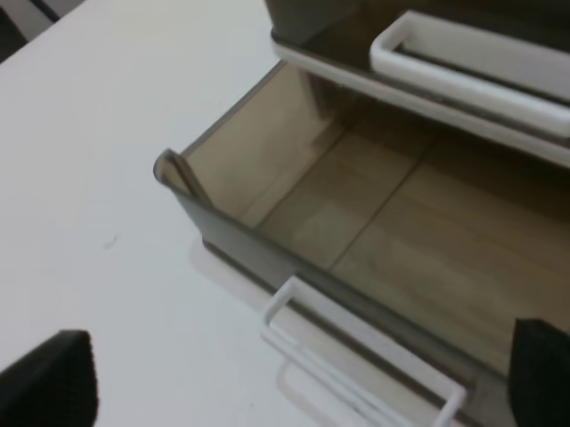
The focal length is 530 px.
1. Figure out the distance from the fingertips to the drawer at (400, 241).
~25.1 cm
